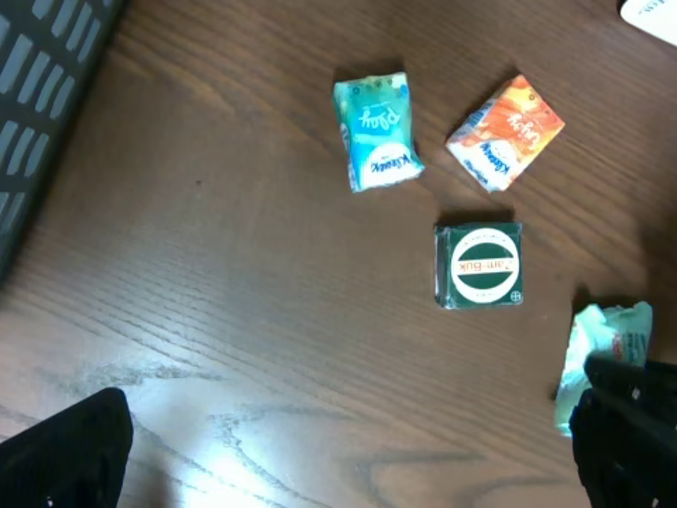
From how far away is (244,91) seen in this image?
330 millimetres

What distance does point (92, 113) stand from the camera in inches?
12.39

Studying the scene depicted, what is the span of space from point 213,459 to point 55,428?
0.296 m

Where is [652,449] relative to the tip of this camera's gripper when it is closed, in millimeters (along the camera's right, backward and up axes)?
(47, 27, 4)

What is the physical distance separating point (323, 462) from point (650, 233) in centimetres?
33.9

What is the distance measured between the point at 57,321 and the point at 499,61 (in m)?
0.382

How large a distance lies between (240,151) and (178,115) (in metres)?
0.049

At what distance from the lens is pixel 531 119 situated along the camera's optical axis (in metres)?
0.331

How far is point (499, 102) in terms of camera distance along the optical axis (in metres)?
0.334

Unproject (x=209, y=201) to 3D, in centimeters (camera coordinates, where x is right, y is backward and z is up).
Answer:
(-9.2, -33.1, 3.8)

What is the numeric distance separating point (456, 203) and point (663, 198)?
0.194 metres

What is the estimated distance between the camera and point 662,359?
1.314ft

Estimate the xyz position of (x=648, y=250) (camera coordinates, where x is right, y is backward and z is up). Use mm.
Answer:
(271, -392, 3)

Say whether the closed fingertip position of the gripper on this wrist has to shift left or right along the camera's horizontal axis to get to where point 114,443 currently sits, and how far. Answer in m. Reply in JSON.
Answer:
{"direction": "left", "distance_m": 0.047}

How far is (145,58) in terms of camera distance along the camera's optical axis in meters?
0.318

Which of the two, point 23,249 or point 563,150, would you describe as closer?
point 23,249

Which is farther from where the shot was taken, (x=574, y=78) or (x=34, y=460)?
(x=574, y=78)

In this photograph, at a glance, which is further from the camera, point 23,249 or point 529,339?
point 529,339

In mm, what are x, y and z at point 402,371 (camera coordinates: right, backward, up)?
(51, -362, -93)

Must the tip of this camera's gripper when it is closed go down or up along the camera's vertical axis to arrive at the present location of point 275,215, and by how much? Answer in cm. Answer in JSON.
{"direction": "up", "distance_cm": 6.2}

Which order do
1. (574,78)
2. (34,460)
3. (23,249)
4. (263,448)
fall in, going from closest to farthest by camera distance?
(34,460)
(23,249)
(263,448)
(574,78)

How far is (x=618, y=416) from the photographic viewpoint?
77 millimetres

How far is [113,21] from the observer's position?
30.3 cm

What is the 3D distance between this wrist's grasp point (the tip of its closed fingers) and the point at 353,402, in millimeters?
275

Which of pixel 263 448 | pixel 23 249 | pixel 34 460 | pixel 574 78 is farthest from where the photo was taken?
pixel 574 78

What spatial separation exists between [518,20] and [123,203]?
33.2 centimetres

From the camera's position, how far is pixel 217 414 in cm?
34.1
